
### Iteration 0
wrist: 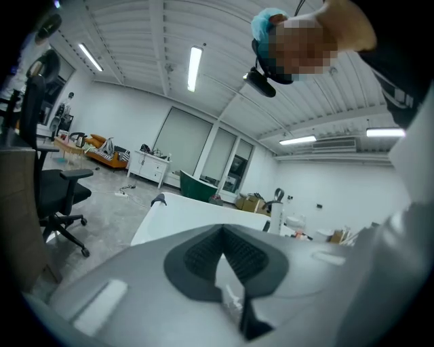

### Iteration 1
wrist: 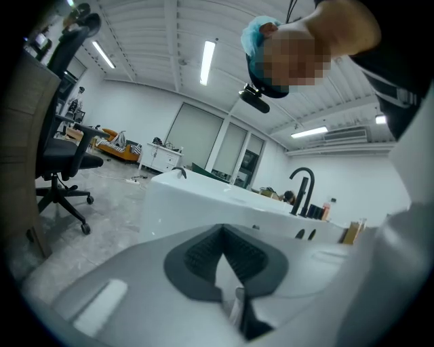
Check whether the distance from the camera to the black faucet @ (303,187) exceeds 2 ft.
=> no
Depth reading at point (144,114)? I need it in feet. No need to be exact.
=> 8 ft
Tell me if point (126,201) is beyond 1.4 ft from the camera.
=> yes
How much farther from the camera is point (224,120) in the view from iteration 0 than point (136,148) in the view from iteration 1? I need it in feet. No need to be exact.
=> 3 ft
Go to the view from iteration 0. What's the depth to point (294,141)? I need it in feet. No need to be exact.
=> 8 ft
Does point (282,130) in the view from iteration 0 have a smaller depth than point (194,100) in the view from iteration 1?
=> yes
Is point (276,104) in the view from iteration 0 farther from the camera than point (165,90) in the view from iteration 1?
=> no
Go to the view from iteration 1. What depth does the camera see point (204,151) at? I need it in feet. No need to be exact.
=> 11 ft
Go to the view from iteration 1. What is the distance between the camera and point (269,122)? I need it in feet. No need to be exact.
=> 10 ft
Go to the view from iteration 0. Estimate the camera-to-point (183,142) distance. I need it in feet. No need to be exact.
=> 10 ft
